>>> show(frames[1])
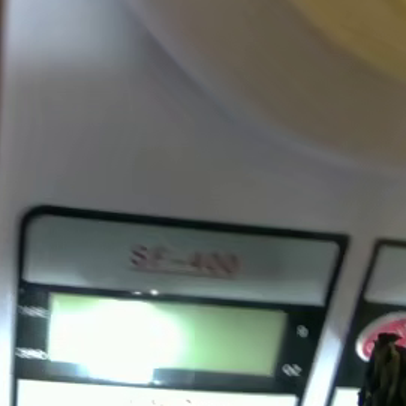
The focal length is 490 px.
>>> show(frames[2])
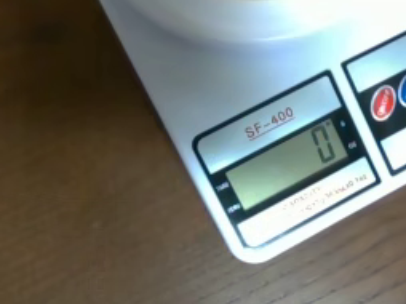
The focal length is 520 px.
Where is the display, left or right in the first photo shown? Left.
